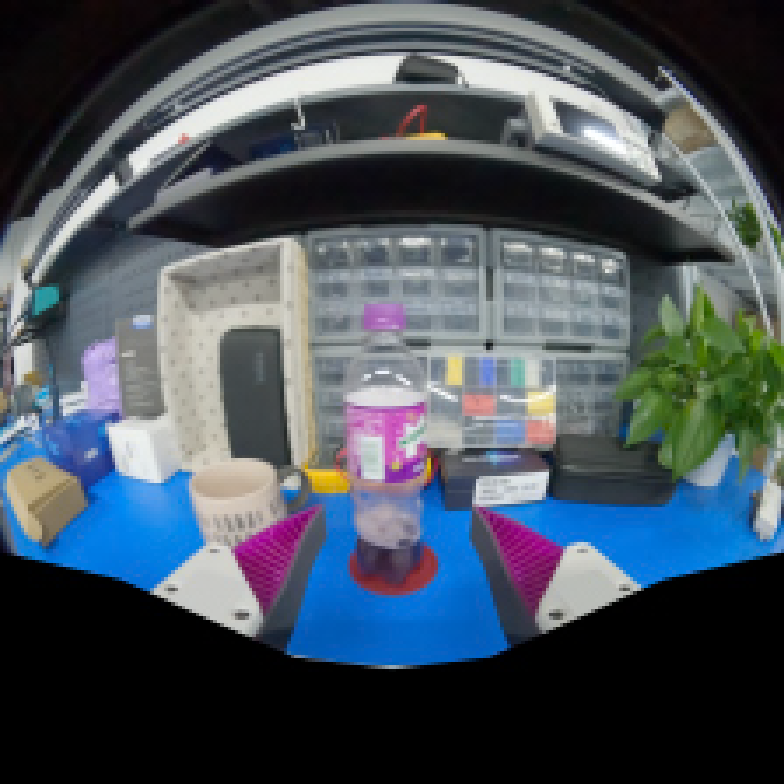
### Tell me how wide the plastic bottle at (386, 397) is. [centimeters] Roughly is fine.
My estimate is 5 centimeters.

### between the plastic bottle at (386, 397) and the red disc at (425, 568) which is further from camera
The red disc, by depth.

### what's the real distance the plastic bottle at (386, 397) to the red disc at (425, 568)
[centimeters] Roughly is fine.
approx 18 centimeters

